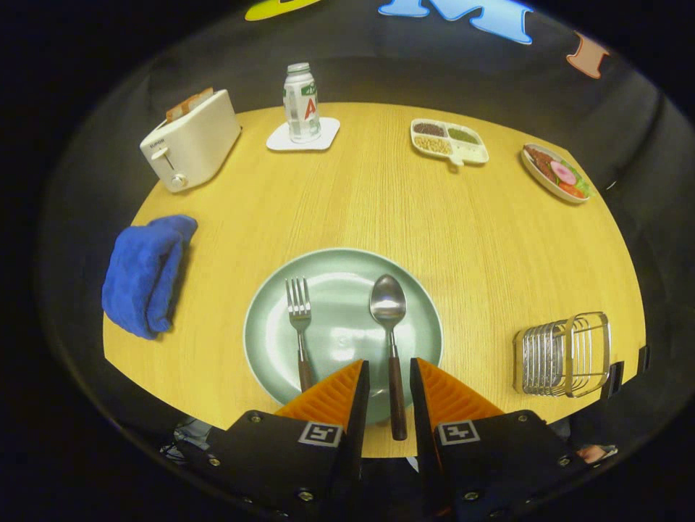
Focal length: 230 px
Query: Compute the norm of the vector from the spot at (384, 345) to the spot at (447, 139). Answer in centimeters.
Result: 44.5 centimeters
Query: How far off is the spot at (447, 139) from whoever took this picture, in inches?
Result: 15.0 inches
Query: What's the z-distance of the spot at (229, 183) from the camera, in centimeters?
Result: 35.4 centimeters
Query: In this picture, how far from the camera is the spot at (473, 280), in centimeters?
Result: 25.9 centimeters
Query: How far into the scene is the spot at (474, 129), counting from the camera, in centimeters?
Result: 43.2 centimeters
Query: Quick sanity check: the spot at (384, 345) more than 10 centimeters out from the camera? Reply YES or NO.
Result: YES
